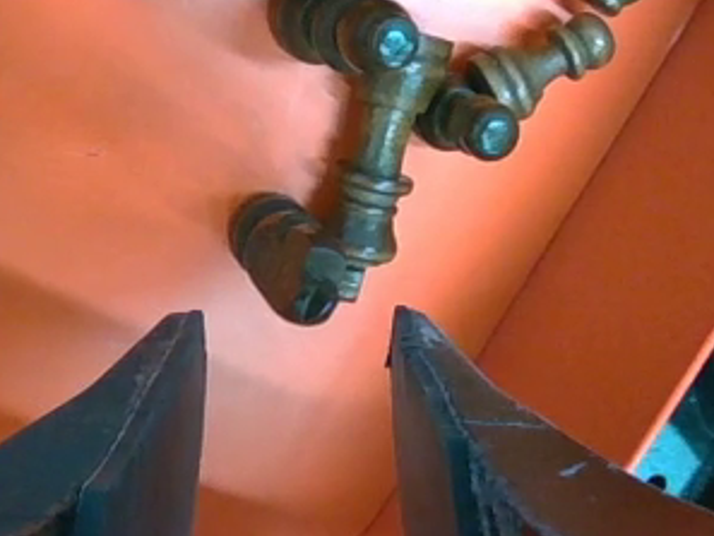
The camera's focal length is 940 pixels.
Nearer to camera: the spot at (44, 323), or the spot at (546, 200)? Answer in a sentence. Answer: The spot at (44, 323) and the spot at (546, 200) differ in depth, and the closer of them is the spot at (44, 323).
How far are the spot at (44, 323) and the spot at (592, 400) from each other? Reply in plain English. Answer: Straight-line distance, the spot at (44, 323) to the spot at (592, 400): 107 mm.
Depth estimate for the spot at (6, 260), please. Answer in a sentence. Answer: Relative to the camera, the spot at (6, 260) sits at a depth of 175 mm.
